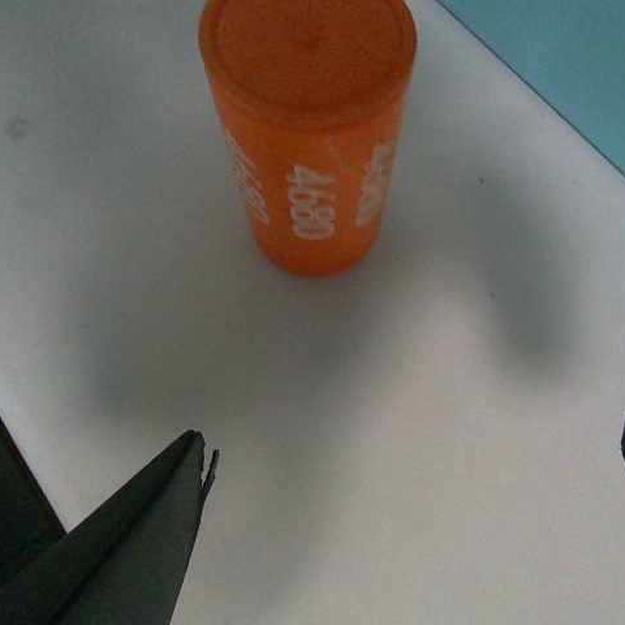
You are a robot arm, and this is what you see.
**Next target the cylinder located at (309, 130): what gripper-frame move gets the fingertips there? Round it. Reply in plain English.**
The fingertips need to go 2 cm to the left, 5 cm up and 4 cm forward.

